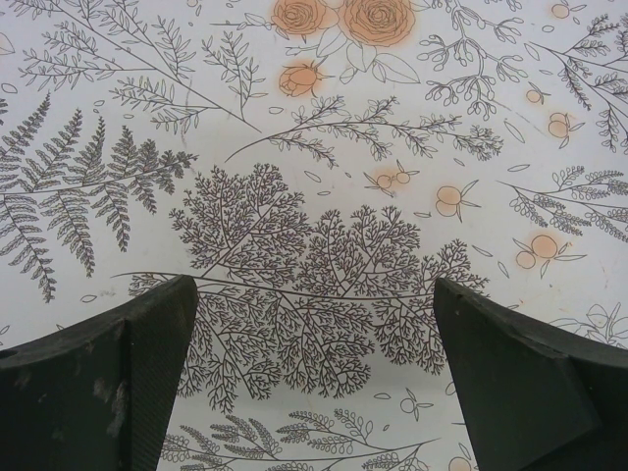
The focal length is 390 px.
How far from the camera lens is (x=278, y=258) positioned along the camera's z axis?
17.1 cm

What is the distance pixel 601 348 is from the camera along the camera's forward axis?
0.268 feet

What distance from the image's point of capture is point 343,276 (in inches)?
6.67

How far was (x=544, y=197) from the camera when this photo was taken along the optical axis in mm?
178

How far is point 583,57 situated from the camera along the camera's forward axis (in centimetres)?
19.5

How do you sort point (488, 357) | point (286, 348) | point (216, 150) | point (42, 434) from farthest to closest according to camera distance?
1. point (216, 150)
2. point (286, 348)
3. point (488, 357)
4. point (42, 434)

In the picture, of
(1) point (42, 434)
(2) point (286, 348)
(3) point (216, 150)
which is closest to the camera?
(1) point (42, 434)

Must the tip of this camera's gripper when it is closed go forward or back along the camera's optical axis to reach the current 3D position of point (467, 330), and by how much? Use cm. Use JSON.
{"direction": "back", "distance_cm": 3.1}

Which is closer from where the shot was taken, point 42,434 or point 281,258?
point 42,434

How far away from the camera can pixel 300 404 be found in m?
0.16

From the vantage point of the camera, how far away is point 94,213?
0.18 m

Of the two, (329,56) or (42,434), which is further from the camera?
(329,56)

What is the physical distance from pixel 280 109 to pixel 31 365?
0.15 metres

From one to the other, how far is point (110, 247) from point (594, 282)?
0.710ft

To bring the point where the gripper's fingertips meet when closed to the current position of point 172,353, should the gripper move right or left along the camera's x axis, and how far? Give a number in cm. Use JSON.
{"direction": "left", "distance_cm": 4.5}

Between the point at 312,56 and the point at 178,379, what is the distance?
16.1cm

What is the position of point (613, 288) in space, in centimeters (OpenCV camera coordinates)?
(13.4, 2.3, 16.8)

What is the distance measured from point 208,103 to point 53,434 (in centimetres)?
15.8

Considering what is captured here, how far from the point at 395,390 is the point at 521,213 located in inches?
3.87

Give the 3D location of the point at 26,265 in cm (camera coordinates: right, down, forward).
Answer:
(-12.7, 1.3, 17.0)

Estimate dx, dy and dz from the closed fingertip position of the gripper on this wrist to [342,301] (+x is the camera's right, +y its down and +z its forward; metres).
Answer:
(0.013, 0.010, 0.017)

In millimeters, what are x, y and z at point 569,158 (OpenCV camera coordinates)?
(125, -37, 182)

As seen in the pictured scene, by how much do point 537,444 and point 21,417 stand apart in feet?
0.32

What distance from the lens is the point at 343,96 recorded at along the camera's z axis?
0.622ft

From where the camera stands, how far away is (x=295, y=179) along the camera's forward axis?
0.18m

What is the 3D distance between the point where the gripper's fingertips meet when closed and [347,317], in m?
0.03

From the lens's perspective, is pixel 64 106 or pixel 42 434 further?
pixel 64 106
